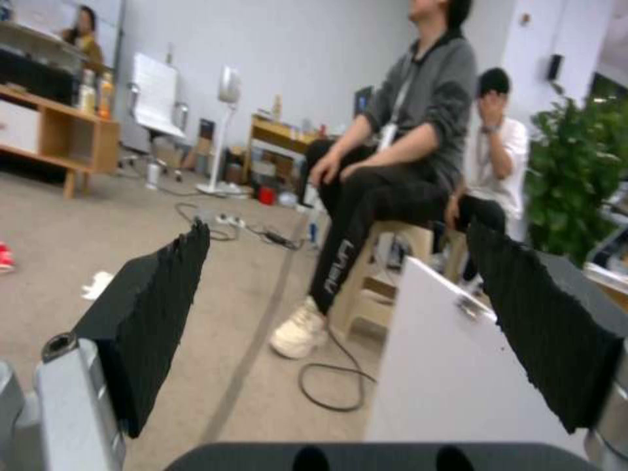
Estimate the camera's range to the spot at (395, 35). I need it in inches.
203.7
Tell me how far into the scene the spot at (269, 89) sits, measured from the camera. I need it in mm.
5015
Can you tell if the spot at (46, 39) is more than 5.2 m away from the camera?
no
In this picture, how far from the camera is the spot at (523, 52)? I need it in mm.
3683
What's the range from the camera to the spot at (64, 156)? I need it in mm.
2034
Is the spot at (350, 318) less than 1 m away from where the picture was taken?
no
